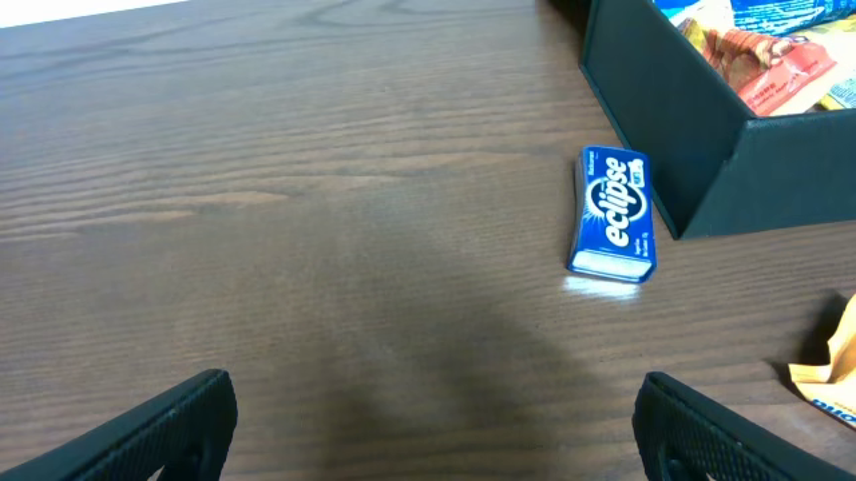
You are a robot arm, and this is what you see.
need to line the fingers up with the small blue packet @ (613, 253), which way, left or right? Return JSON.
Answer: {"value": "right"}
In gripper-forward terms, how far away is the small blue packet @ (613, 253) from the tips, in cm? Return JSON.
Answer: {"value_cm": 11.6}
